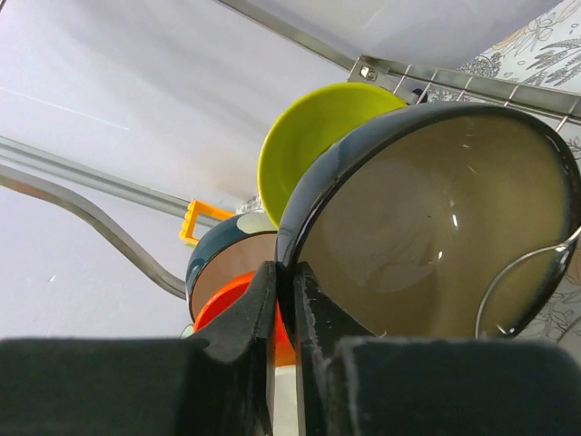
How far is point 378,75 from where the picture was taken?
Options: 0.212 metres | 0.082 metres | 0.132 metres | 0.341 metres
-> 0.341 metres
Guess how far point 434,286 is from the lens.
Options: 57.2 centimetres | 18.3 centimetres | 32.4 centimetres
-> 18.3 centimetres
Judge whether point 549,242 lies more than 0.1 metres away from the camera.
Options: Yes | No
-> Yes
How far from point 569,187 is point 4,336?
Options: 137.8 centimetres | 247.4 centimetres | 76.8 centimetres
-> 76.8 centimetres
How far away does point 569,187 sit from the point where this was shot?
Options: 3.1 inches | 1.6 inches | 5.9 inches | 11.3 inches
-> 5.9 inches
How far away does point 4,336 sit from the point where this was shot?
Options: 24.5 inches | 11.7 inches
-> 24.5 inches
